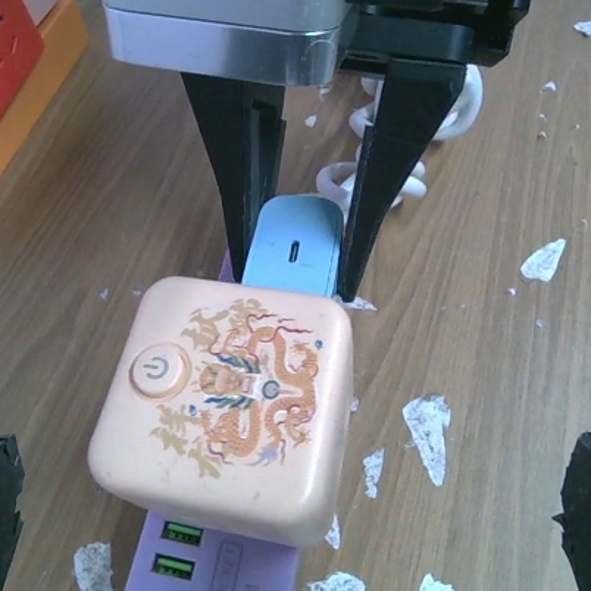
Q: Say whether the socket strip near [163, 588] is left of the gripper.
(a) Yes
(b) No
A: a
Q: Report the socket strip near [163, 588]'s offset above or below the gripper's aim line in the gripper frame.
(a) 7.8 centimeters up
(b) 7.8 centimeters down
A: b
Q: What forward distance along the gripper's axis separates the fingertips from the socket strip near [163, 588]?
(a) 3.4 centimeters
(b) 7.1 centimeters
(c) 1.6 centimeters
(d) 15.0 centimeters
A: a
